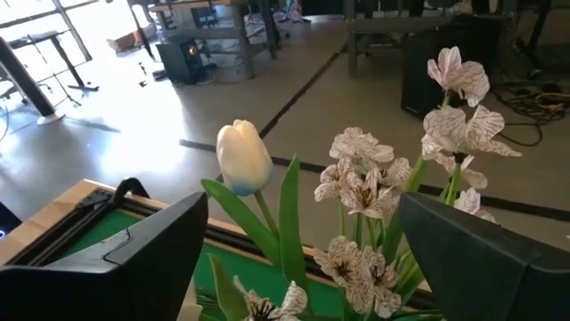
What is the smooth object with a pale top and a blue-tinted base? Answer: It is a tulip bud, likely an artificial one.
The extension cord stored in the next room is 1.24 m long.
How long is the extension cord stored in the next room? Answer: The extension cord stored in the next room is 1.24 m long.
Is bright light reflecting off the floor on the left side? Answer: Yes, it is.
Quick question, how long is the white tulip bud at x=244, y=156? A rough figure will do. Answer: 4cm.
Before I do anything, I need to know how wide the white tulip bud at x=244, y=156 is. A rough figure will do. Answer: 3cm.
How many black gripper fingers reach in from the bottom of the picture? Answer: Two.
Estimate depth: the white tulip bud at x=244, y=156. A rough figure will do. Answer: 17cm.
